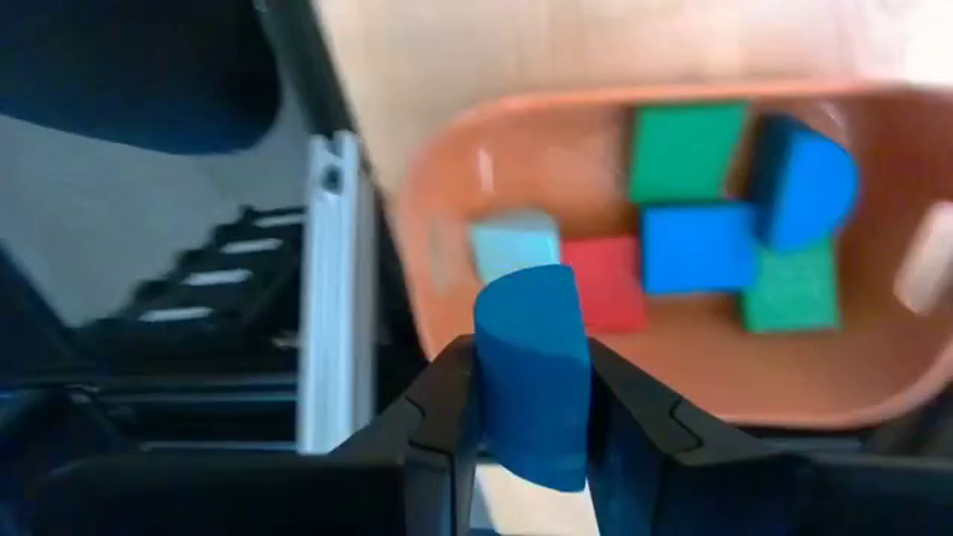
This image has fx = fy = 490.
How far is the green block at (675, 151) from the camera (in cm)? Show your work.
True span ≈ 3.0 cm
Edges: (633, 151), (733, 151)
Span in pixels = 733 − 633 = 100 px
Distance = focal length × true span / span in pixels = 490 × 3.0 / 100 = 14.7 cm
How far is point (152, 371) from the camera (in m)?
0.28
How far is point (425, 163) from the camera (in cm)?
13.7
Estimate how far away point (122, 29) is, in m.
0.18
